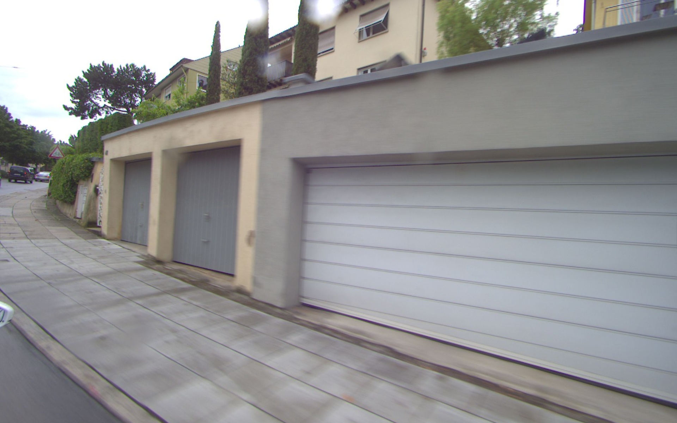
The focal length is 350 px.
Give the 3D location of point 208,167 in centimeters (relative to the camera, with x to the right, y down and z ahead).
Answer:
(-245, -95, 651)

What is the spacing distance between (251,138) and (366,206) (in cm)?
209

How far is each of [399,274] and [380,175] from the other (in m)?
1.25

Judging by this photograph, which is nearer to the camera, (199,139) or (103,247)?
(199,139)

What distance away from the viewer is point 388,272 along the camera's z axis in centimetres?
443

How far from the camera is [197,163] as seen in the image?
6772 millimetres

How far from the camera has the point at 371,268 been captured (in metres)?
4.56

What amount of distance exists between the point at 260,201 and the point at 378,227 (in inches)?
72.1

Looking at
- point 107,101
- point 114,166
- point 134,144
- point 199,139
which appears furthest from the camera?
point 107,101

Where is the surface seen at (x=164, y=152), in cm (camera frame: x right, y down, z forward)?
(-354, -134, 701)

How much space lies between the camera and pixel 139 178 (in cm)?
856

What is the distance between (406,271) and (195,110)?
4.52m

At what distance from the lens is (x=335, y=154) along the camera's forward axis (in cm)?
444

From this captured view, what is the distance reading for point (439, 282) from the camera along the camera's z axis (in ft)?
13.4

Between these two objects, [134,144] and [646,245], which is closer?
[646,245]

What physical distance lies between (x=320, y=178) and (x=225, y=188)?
2.12 m

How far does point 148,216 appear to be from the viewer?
8.11m

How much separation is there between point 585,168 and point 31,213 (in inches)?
629

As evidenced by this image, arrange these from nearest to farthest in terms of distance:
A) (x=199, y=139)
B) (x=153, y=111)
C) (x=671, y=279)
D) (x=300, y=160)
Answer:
(x=671, y=279)
(x=300, y=160)
(x=199, y=139)
(x=153, y=111)

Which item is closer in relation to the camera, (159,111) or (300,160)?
(300,160)

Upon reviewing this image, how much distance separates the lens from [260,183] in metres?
5.15

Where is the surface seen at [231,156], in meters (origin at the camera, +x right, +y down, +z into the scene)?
(-1.90, -1.09, 6.12)

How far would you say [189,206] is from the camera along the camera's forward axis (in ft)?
22.6
